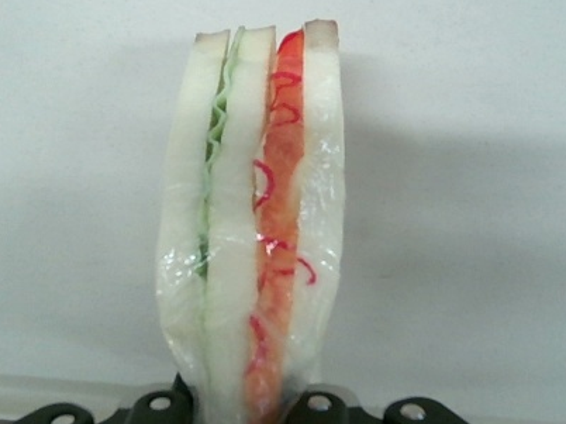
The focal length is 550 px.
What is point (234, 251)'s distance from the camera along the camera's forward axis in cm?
12.4

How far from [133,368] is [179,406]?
17.3 centimetres

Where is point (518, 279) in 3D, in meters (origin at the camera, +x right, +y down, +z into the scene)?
(0.113, 0.032, 0.262)

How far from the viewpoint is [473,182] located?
0.247 m

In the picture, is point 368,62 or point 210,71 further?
point 368,62

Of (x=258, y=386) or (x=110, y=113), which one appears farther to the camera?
(x=110, y=113)

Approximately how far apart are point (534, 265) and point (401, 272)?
63 millimetres

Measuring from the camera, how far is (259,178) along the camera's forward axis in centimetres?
13.0

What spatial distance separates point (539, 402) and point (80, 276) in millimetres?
240

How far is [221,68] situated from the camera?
0.147 metres

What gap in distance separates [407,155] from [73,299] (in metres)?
0.174

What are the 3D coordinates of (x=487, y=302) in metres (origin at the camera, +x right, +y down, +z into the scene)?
(0.099, 0.044, 0.266)

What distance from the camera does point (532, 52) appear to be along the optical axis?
0.228 meters

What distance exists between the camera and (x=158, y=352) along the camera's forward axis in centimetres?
27.9

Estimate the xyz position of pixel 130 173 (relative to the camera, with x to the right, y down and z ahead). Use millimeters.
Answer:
(-70, -18, 249)

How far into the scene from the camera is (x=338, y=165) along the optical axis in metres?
0.130

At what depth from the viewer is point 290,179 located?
12.9cm

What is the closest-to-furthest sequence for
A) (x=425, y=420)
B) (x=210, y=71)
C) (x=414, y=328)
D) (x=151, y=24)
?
(x=425, y=420) < (x=210, y=71) < (x=151, y=24) < (x=414, y=328)

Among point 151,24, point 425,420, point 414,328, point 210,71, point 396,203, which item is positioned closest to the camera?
point 425,420

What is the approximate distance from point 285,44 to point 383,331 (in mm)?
170

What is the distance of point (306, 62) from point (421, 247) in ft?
0.459

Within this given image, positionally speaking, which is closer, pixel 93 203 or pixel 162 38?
pixel 162 38

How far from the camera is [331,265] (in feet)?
0.411
